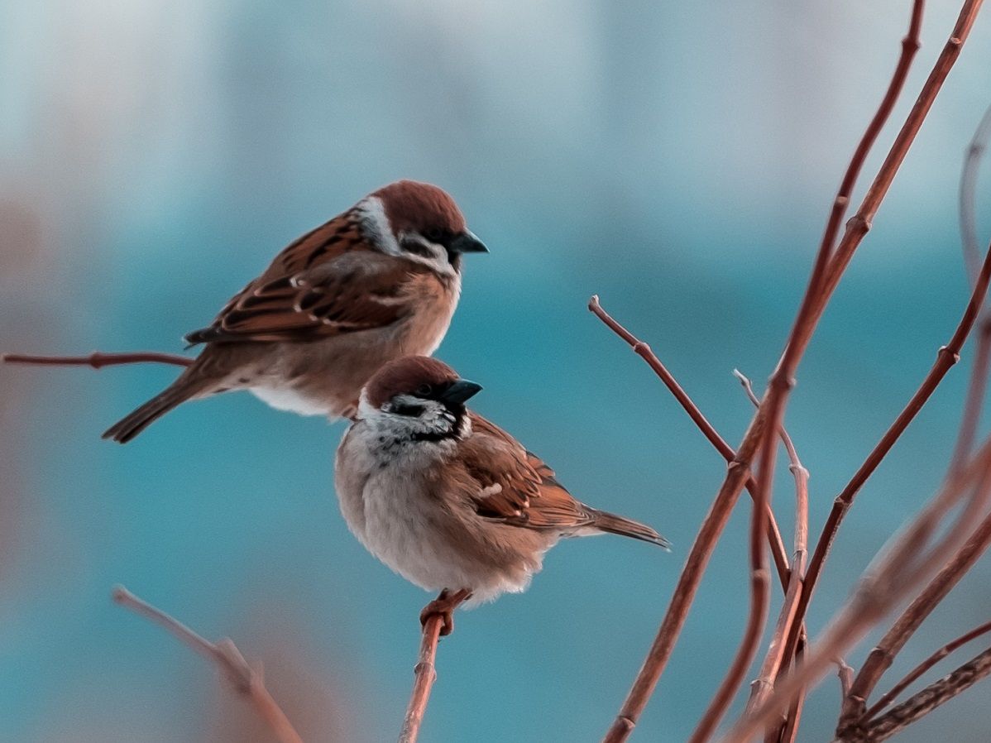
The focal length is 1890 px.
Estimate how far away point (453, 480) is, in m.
0.542
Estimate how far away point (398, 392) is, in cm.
50.7
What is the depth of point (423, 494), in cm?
53.3
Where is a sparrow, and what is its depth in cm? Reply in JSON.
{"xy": [332, 308], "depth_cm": 55.5}
